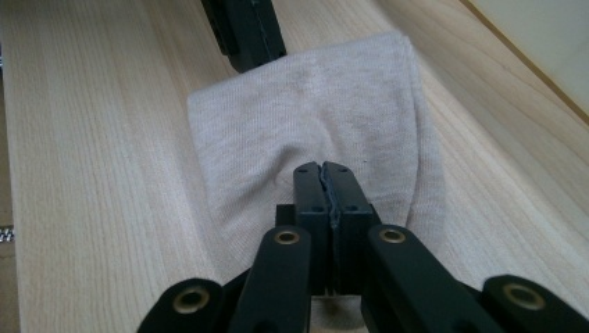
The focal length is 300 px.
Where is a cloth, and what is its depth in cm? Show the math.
Position in the image: (328, 106)
Edge pixels: (200, 176), (433, 136)
Size in pixels = √((433 − 200)² + (176 − 136)²) = 236 px
Real size ≈ 9.0 cm
Depth = focal length × real size / size in pixels = 300 × 9.0 / 236 = 11.4 cm
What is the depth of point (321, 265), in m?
0.07
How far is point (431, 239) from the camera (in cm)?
11.4
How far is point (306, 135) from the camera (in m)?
0.10
